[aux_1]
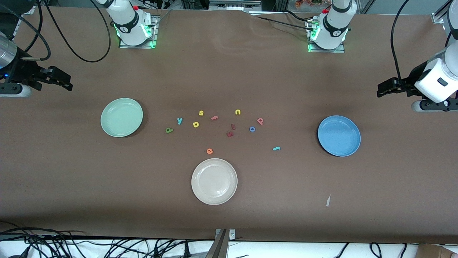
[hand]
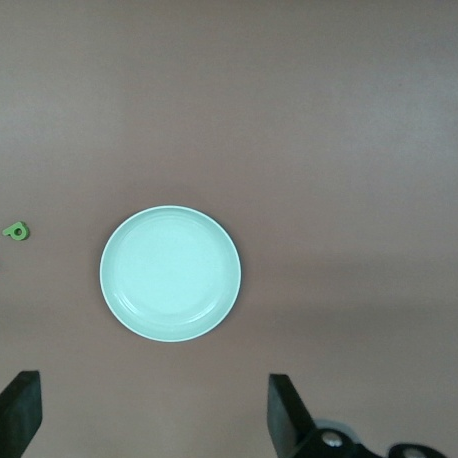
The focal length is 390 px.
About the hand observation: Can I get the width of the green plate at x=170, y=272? About 200 mm across.
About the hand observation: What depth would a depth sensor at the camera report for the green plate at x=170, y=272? The depth is 568 mm.
